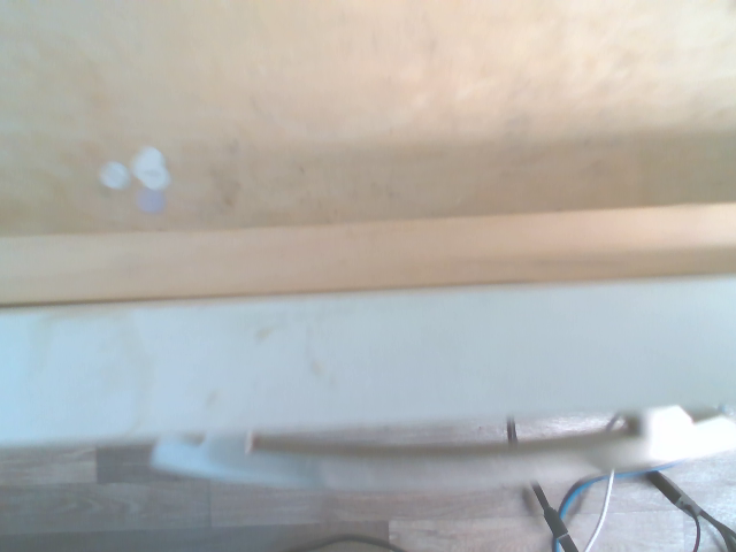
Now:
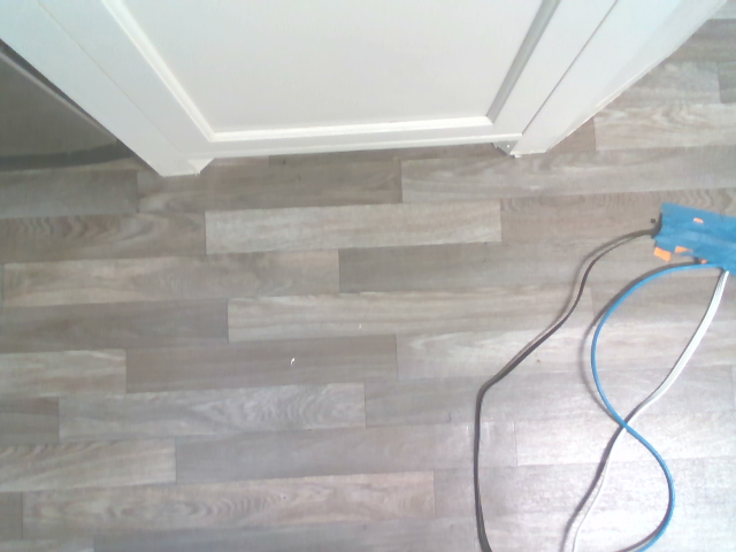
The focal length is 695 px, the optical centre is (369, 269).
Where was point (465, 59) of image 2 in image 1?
out of view
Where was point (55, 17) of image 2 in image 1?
out of view
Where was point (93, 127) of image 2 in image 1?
out of view
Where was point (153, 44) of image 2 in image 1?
out of view
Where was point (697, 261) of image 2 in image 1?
out of view
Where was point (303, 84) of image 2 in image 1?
out of view
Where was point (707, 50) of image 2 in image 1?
out of view
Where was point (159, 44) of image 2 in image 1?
out of view
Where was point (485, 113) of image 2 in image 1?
out of view
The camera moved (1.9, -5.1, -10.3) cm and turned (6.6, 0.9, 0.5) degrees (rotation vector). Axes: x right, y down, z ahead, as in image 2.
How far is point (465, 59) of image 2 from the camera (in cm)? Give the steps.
Match in image 1: out of view, so can't triangulate
Depth by eye ≈ 76.0 cm
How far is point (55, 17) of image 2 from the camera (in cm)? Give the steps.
Match in image 1: out of view, so can't triangulate
Depth by eye ≈ 59.9 cm
